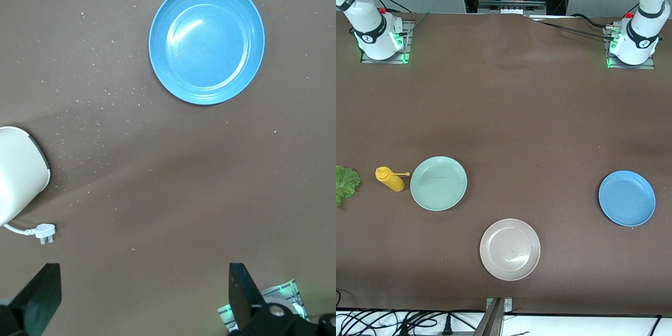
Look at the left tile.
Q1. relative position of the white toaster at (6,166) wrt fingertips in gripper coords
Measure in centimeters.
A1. The hand-frame displacement from the fingertips to the white toaster at (6,166) is 21.3cm to the left, 3.4cm up and 24.2cm forward.

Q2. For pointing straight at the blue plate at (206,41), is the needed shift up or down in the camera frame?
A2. In my own camera frame, to point at the blue plate at (206,41) I have to go up.

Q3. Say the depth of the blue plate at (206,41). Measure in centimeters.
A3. Measured from the camera, the blue plate at (206,41) is 49.9cm away.

